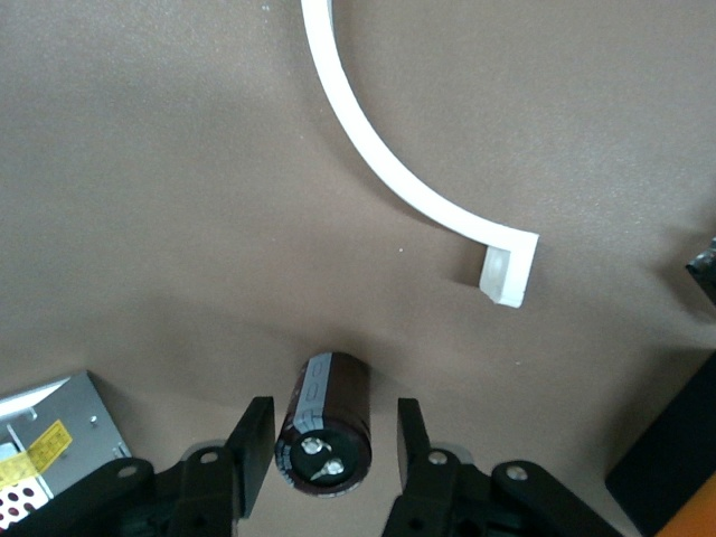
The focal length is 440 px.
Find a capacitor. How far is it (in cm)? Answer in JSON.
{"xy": [324, 455], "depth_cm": 12.9}
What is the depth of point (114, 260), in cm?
16.2
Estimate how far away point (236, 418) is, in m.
0.178
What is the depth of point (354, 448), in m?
0.129
